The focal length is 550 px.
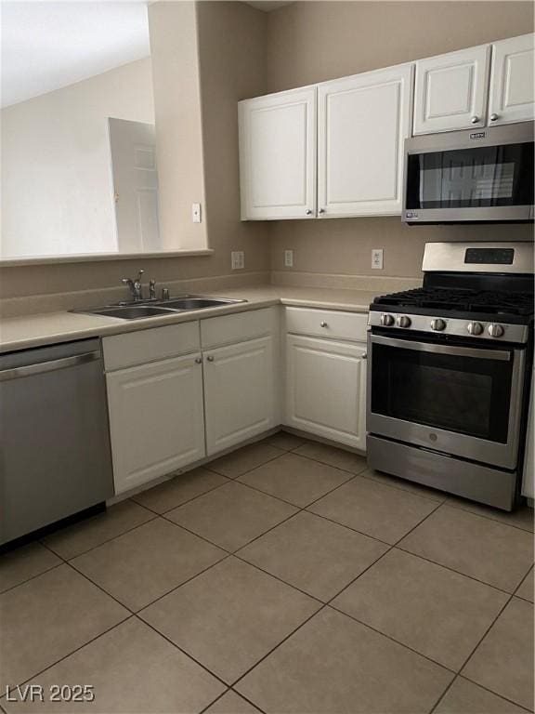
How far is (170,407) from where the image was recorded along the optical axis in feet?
8.52

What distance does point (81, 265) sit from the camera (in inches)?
112

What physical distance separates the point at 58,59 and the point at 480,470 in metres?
4.45

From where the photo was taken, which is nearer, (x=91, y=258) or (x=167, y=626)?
(x=167, y=626)

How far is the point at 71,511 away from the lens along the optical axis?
2.28 m

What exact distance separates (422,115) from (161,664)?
2.49m

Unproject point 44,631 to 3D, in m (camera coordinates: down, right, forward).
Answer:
(0.87, -0.71, 1.75)

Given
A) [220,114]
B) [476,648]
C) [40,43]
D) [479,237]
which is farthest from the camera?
[40,43]

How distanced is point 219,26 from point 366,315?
196cm

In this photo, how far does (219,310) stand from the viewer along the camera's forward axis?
274 centimetres

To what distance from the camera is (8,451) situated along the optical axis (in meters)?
2.03

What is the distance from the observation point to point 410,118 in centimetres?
265

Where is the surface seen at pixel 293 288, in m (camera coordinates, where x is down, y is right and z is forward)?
(-0.44, 0.17, 3.56)

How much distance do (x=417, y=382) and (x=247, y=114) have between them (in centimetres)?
196

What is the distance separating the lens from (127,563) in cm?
210

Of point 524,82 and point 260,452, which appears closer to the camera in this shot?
point 524,82

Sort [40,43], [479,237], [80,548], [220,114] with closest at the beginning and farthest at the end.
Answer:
[80,548], [479,237], [220,114], [40,43]

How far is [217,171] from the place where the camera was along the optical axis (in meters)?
3.36

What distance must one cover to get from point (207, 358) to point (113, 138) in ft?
5.97

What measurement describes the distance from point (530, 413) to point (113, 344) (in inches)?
68.8

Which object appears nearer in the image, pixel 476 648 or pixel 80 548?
pixel 476 648

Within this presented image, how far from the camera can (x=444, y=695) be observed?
1.50 m

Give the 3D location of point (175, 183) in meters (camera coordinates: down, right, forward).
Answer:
(-1.09, -0.58, 3.47)
